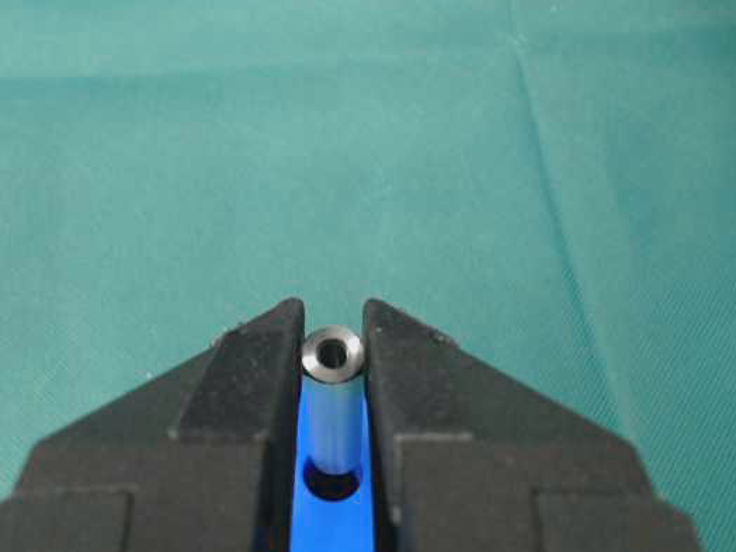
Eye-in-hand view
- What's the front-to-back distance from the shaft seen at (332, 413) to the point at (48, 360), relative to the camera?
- The point at (48, 360) is farther by 0.109 m.
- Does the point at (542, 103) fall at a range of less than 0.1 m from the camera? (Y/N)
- N.
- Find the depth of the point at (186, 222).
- Depth: 0.291 m.
